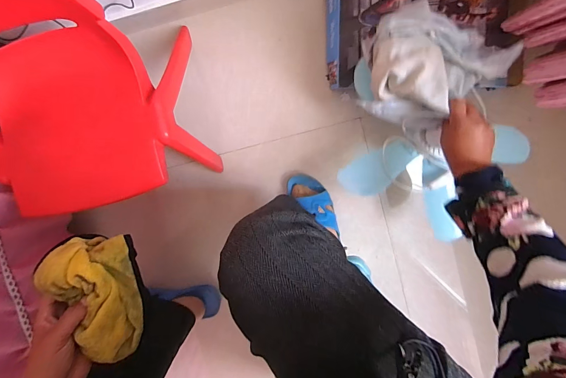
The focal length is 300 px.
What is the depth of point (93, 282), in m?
0.329
